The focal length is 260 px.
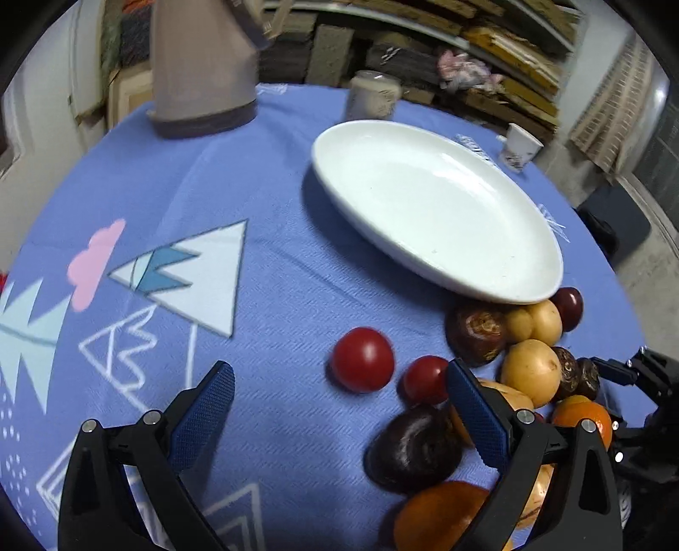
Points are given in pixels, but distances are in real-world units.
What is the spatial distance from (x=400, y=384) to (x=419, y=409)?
2.4 cm

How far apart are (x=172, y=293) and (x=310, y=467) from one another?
0.125 meters

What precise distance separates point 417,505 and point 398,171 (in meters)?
0.272

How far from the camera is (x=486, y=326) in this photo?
0.452 feet

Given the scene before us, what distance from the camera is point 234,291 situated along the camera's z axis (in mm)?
146

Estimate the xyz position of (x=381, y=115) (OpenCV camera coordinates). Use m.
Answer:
(0.050, -0.212, 0.267)

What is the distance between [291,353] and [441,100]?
1470 millimetres

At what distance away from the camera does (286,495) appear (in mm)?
90

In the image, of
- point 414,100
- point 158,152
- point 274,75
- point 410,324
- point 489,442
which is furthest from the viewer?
point 414,100

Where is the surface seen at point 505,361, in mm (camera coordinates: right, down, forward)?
(105, 46, 137)

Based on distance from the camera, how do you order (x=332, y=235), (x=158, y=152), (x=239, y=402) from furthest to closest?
1. (x=158, y=152)
2. (x=332, y=235)
3. (x=239, y=402)

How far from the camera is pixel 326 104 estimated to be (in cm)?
35.6

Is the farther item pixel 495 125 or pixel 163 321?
pixel 495 125

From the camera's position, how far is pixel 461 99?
0.935 meters

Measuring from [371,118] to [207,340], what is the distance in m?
0.297

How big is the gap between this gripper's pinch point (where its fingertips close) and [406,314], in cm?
5.3

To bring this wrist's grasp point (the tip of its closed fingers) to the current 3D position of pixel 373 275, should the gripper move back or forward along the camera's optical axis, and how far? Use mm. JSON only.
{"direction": "forward", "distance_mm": 40}

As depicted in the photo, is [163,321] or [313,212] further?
[313,212]

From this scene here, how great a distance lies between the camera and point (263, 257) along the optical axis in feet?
0.537

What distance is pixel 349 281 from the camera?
6.46 inches

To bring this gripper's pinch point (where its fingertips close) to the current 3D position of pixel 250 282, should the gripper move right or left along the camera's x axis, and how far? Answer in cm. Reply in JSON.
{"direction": "left", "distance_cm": 5.4}

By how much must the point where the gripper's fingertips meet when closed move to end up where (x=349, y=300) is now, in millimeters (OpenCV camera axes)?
(6, -27, 26)

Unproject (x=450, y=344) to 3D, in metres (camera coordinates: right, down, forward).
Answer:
(0.068, 0.035, 0.148)

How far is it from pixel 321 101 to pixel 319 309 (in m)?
0.394

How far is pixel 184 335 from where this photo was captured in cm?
12.4

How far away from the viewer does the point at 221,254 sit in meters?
0.159

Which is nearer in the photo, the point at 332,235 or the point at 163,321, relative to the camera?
the point at 163,321
